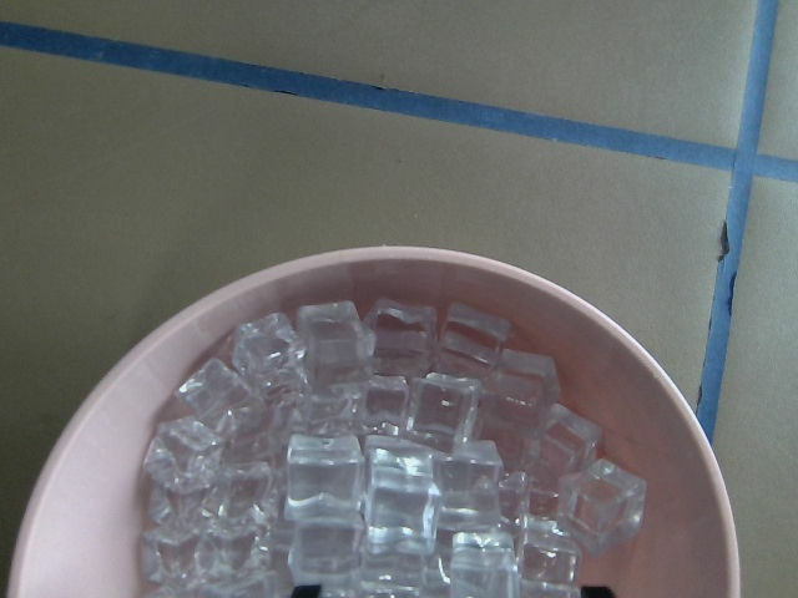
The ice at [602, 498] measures 0.034 m across.
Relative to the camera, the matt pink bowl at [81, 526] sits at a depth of 0.171 m.
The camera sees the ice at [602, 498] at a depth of 0.205 m.
